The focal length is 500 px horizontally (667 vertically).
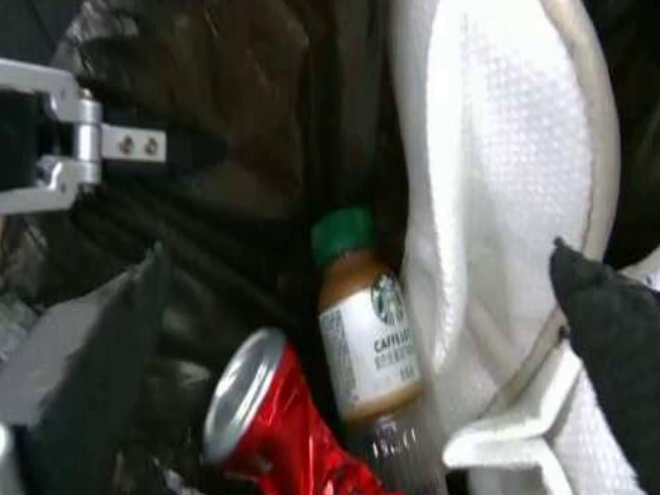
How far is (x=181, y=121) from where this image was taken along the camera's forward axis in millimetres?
238

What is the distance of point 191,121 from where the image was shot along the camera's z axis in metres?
0.241

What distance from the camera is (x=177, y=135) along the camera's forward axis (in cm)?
23.6

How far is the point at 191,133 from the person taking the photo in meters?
0.241

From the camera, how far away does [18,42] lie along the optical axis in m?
0.503

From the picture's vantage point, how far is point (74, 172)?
19.5cm
